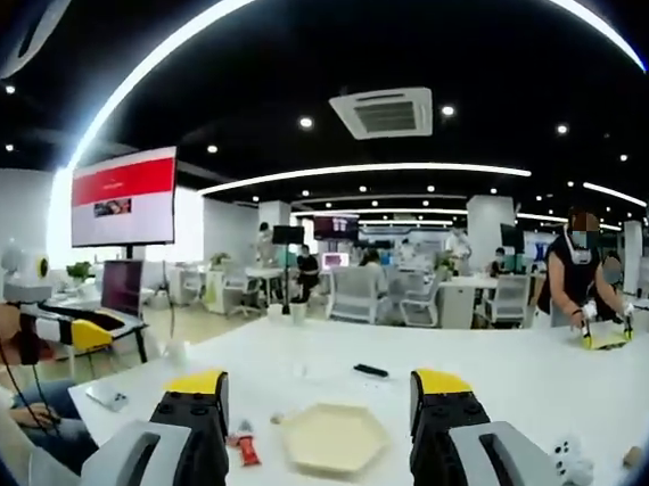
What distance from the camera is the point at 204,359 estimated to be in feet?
2.285

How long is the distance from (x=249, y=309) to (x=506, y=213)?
5399 mm

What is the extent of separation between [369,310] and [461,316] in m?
1.281

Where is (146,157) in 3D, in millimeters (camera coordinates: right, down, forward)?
(-635, -324, 656)

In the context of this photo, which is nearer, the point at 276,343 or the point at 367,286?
the point at 276,343

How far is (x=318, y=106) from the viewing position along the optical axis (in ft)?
8.047

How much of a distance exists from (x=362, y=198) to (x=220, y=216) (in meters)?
3.509

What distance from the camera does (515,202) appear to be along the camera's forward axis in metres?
4.038

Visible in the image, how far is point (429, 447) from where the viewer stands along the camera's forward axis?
0.168 ft

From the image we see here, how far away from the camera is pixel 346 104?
78.41 inches

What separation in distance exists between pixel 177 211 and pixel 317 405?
5.530m

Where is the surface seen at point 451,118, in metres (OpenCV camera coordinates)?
(1.575, -1.578, 2.422)

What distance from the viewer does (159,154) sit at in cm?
66.6

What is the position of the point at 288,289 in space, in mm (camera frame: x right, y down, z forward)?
(-651, 845, 4292)

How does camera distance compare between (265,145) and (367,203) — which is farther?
(367,203)

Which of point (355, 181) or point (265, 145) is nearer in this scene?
point (265, 145)

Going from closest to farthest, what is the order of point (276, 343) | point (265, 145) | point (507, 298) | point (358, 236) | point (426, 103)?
point (276, 343) < point (426, 103) < point (507, 298) < point (358, 236) < point (265, 145)

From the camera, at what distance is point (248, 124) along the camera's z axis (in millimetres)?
2788

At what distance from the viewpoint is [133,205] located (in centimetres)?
66.7

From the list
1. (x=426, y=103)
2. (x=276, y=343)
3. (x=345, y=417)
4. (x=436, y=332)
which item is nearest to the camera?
(x=345, y=417)

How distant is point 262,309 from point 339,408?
4022 millimetres

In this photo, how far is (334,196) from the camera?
17.571ft

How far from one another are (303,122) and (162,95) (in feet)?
5.696
